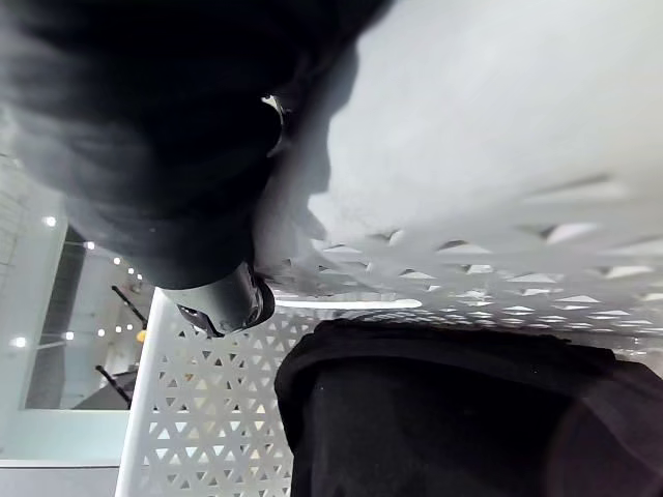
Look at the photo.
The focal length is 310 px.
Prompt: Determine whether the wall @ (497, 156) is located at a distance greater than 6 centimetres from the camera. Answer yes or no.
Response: No

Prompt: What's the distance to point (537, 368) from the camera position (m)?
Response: 0.139 metres

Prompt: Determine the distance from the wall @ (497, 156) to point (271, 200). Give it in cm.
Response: 4.5 centimetres

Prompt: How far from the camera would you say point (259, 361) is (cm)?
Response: 23.3 centimetres

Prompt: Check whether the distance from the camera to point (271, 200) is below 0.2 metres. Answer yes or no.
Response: Yes

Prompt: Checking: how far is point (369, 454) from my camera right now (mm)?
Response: 128 millimetres

